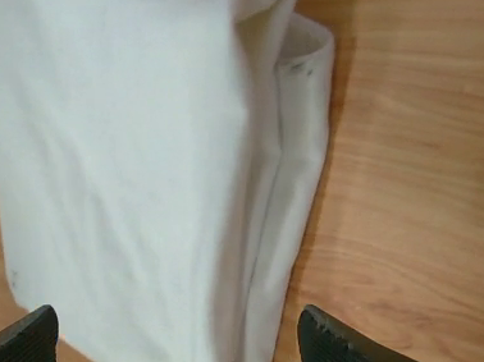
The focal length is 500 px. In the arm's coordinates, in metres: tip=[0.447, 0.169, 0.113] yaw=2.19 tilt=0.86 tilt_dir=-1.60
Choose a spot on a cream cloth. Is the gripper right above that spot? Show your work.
Cream cloth: at (155, 82)
Spot straight below the gripper: (327, 237)
Error right in the image ≈ -0.065 m
Error up in the image ≈ 0.062 m
Image right, in the arm's axes = (cos(yaw), sin(yaw)) = (cos(2.19), sin(2.19)) = (-0.580, 0.814)
Image up, in the arm's axes = (-sin(yaw), cos(yaw)) = (-0.814, -0.580)
Move = error right × image right + error up × image up = -0.065 × (-0.580, 0.814) + 0.062 × (-0.814, -0.580) = (-0.013, -0.089) m
Target = tip + move = (0.447, 0.169) + (-0.013, -0.089) = (0.434, 0.080) m
Length of the move = √((-0.013)² + (-0.089)²) = 0.090 m
Lined up (within 0.02 m)? 0.090 ≥ 0.02, so no
